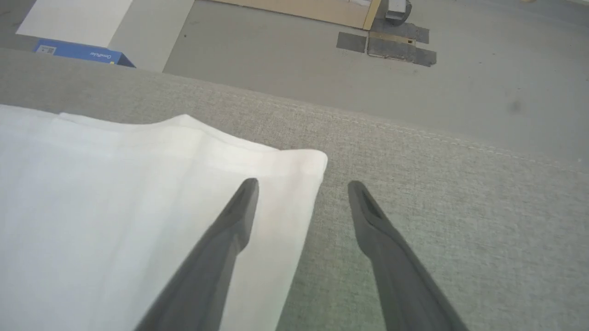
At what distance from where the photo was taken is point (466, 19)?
1.975 feet

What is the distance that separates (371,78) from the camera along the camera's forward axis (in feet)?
1.801

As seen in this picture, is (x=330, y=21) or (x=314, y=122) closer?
(x=314, y=122)

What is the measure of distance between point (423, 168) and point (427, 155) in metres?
0.010

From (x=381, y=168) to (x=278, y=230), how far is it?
0.221ft

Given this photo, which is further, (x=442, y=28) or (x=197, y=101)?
(x=442, y=28)

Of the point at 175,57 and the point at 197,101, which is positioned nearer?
the point at 197,101

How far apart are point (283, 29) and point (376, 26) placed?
24.2cm

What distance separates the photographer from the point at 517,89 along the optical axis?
547 millimetres

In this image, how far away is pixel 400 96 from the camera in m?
0.538

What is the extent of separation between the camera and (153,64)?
519mm

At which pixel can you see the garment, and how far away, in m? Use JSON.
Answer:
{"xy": [115, 193], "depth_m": 0.119}

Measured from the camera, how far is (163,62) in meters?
0.550

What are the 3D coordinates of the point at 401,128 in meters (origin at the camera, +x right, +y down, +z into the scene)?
(0.068, -0.023, 0.144)

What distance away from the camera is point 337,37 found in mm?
578

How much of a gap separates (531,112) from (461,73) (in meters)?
0.193

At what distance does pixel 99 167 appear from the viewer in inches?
4.88

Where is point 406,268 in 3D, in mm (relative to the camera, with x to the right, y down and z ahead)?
(32, 30, 65)

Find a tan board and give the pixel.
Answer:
(313, 11)
